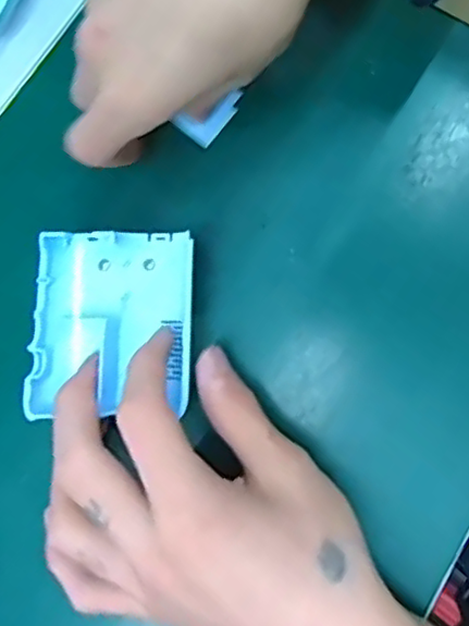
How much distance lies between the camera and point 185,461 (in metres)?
0.27

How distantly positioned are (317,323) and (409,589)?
0.389 ft

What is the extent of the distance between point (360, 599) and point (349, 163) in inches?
7.33

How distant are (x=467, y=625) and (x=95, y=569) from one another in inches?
5.98

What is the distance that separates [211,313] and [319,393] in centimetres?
6.4

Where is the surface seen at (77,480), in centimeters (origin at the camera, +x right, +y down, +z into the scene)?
(-5.6, 5.8, 27.4)

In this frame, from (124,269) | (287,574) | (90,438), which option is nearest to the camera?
(287,574)

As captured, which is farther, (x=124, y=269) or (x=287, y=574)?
(x=124, y=269)

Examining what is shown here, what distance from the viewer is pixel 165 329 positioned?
0.996 ft

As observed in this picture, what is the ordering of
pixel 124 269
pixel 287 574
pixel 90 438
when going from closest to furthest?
pixel 287 574 < pixel 90 438 < pixel 124 269

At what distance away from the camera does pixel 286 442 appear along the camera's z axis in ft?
0.93

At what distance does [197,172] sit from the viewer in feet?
1.05

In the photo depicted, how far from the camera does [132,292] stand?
1.017 feet

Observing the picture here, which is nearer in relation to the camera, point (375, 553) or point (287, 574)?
point (287, 574)

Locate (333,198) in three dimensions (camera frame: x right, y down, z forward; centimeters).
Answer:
(5.1, -5.9, 31.9)

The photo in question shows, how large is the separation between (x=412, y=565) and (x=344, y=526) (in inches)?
2.11

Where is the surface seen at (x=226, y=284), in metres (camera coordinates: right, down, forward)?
(-0.002, -0.016, 0.321)

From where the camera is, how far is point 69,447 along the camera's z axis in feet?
0.92

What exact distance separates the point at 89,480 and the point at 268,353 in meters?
0.10

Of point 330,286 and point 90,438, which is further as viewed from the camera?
point 330,286

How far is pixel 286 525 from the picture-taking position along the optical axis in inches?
10.29

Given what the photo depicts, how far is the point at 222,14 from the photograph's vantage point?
20.6 centimetres

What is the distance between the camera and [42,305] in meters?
0.31
